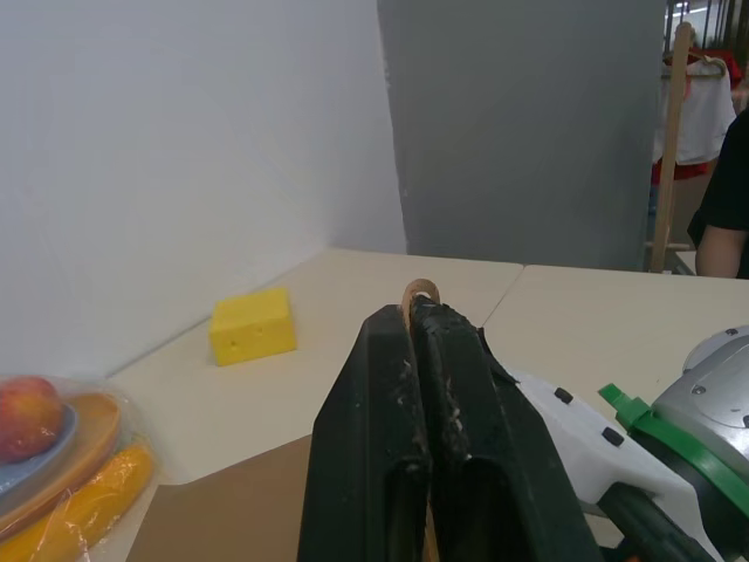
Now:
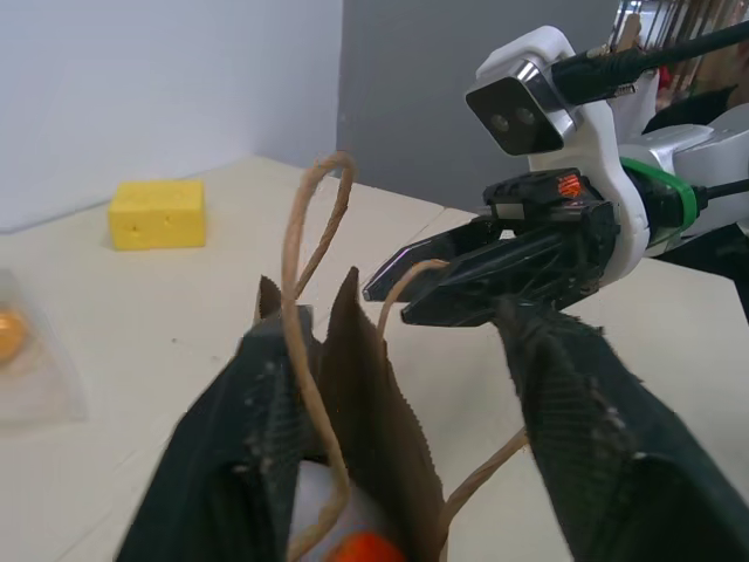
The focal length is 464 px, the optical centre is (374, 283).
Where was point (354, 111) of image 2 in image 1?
[414, 185]
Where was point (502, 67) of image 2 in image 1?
moved
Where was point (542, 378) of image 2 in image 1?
on the gripper
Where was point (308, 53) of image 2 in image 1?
[362, 144]
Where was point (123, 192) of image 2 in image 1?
[219, 311]
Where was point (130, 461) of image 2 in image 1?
out of view
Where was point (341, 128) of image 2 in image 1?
[404, 203]
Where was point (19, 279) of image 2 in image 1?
[142, 408]
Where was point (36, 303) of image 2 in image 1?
[158, 431]
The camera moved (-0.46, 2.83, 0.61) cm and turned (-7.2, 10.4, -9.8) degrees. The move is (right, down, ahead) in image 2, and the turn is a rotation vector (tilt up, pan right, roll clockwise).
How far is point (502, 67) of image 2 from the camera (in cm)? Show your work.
Match in image 1: it moved, so can't triangulate
Depth by eye ≈ 18.0 cm
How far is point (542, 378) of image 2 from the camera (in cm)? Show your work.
Match in image 1: it moves with the camera, so can't triangulate
Depth by eye ≈ 7.8 cm
